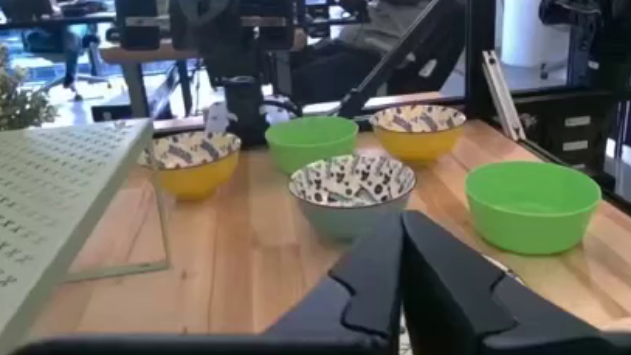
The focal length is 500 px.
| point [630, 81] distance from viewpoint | 0.775 m. |
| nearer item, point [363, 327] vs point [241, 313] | Point [363, 327]. |
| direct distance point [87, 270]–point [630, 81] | 0.818 m. |
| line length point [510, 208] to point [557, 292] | 0.136 m. |
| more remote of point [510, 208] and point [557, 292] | Point [510, 208]. |
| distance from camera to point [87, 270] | 0.473 m. |
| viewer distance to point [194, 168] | 0.549 m. |
